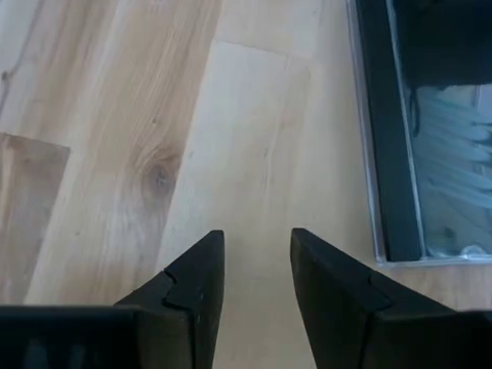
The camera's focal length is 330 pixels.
[INFO] pre-approach gripper alignment for the case at pixel 456,55: 9 cm right and 6 cm up
[INFO] end effector to the case at pixel 456,55 axial: 6 cm
